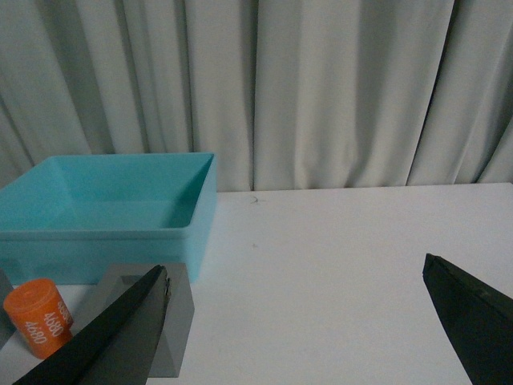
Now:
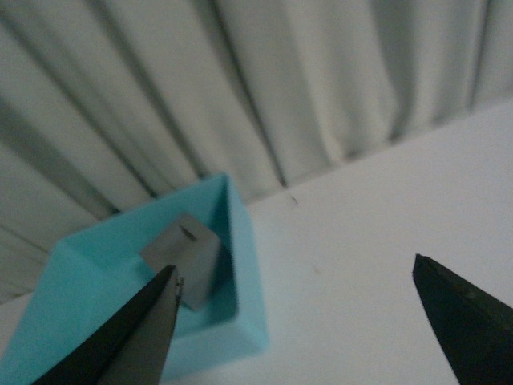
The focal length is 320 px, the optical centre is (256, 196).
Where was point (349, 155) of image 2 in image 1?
[310, 186]
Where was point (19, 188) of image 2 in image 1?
[47, 97]
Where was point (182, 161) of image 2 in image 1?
[183, 130]
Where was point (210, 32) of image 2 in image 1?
[244, 45]
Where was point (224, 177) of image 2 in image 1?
[210, 154]
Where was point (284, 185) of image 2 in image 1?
[252, 189]
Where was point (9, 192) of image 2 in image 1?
[37, 97]
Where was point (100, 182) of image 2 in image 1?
[113, 120]
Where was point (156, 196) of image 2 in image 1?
[150, 152]
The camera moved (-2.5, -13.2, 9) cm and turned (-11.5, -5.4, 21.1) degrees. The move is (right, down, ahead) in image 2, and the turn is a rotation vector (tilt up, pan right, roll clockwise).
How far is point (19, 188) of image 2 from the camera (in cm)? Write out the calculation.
Same point in image 1: (47, 97)
Lens distortion: small
Without the rotation = (47, 97) rotated by (11.5, 5.4, -21.1) degrees = (44, 111)
Shift in y = 111 - 188 = -77 px
Pixels from centre = 111 - 196 = -85 px
Depth = (focal length · move down - pixels from centre · move ahead) / shift = (320 · (-13.2) - (-85) · 9) / (-77) = (-4224 - (-765)) / (-77) = -3459 / (-77) = 44.9 cm
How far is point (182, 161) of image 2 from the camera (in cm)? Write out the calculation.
Same point in image 1: (183, 130)
Lens distortion: small
Without the rotation = (183, 130) rotated by (11.5, 5.4, -21.1) degrees = (179, 90)
Shift in y = 90 - 161 = -71 px
Pixels from centre = 90 - 196 = -106 px
Depth = (focal length · move down - pixels from centre · move ahead) / shift = (320 · (-13.2) - (-106) · 9) / (-71) = (-4224 - (-954)) / (-71) = -3270 / (-71) = 46.1 cm
